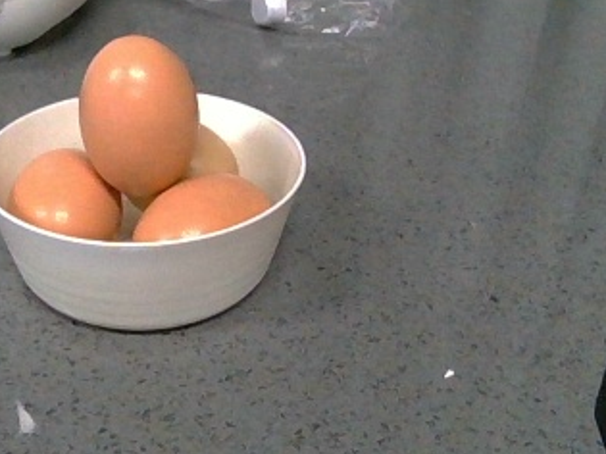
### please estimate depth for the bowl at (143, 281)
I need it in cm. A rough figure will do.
Close to 24 cm.

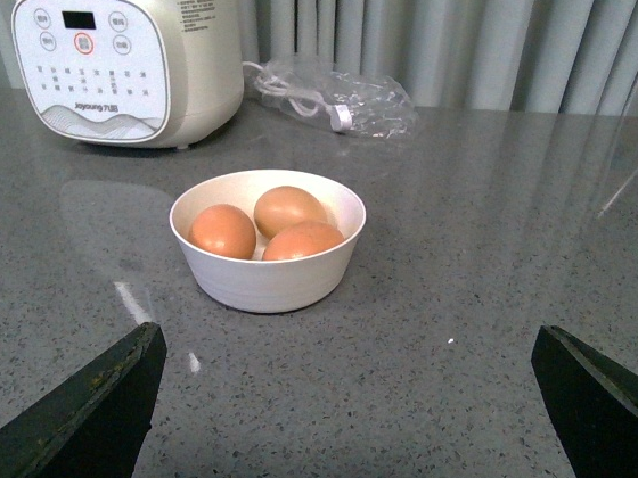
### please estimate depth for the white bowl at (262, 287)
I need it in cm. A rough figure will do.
Close to 25 cm.

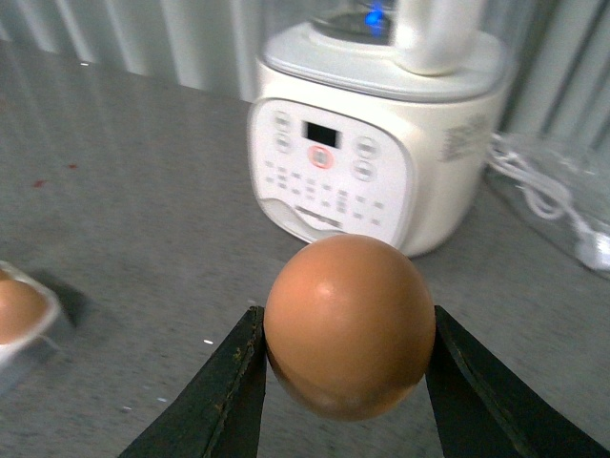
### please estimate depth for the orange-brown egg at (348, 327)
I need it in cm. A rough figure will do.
Close to 8 cm.

